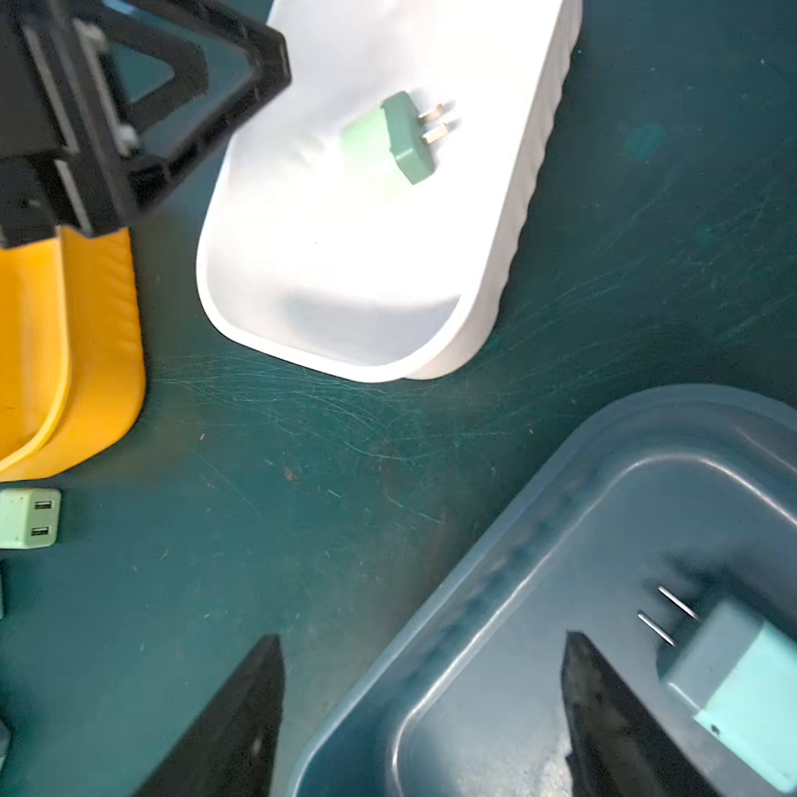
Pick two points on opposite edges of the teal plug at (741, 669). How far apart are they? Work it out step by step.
Physical size ≈ 4.1 cm
Opposite edges: (698, 722), (776, 629)
Size in the image = sqrt((776 - 698)^2 + (722 - 629)^2) = 121 px
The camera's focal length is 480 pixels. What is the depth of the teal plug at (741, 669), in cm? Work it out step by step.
Depth = focal length * physical size / size in the image = 480 * 4.1 / 121 = 16.3 cm
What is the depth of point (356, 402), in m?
0.28
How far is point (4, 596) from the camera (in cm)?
38.7
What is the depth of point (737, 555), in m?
0.20
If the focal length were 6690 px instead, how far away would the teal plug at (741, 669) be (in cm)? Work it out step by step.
Depth = focal length * physical size / size in the image = 6690 * 4.1 / 121 = 226.7 cm
